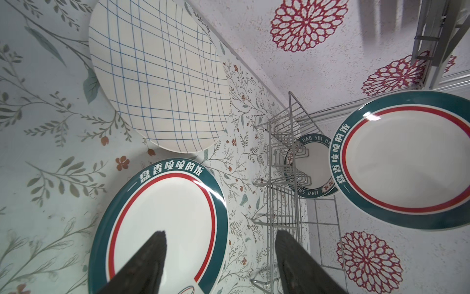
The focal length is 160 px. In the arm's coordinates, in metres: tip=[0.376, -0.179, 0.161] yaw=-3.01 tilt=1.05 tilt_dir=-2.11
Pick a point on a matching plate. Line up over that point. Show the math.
Matching plate: pixel (162, 224)
Going straight down, the gripper lands at: (129, 217)
Offset right in the picture ≈ 0.044 m
Offset up in the picture ≈ -0.012 m
Picture right, in the arm's axes = (cos(yaw), sin(yaw)) = (cos(-3.01), sin(-3.01)) = (-0.991, -0.131)
Picture up, in the arm's axes = (-sin(yaw), cos(yaw)) = (0.131, -0.991)
Move = offset right * picture right + offset up * picture up = 0.044 * (-0.991, -0.131) + (-0.012) * (0.131, -0.991) = (-0.045, 0.006) m
New position = tip + move = (0.376, -0.179) + (-0.045, 0.006) = (0.331, -0.173) m
Length of the move = sqrt((-0.045)^2 + 0.006^2) = 0.045 m
Lined up to begin with (within 0.02 m)? 0.045 >= 0.02, so no
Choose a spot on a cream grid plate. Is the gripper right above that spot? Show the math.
Cream grid plate: pixel (158, 83)
Going straight down, the gripper lands at: (129, 217)
Offset right in the picture ≈ 0.014 m
Offset up in the picture ≈ 0.176 m
Picture right, in the arm's axes = (cos(yaw), sin(yaw)) = (cos(-3.01), sin(-3.01)) = (-0.991, -0.131)
Picture up, in the arm's axes = (-sin(yaw), cos(yaw)) = (0.131, -0.991)
Move = offset right * picture right + offset up * picture up = 0.014 * (-0.991, -0.131) + 0.176 * (0.131, -0.991) = (0.009, -0.176) m
New position = tip + move = (0.376, -0.179) + (0.009, -0.176) = (0.385, -0.355) m
Length of the move = sqrt(0.009^2 + (-0.176)^2) = 0.176 m
Lined up (within 0.02 m)? 0.176 >= 0.02, so no
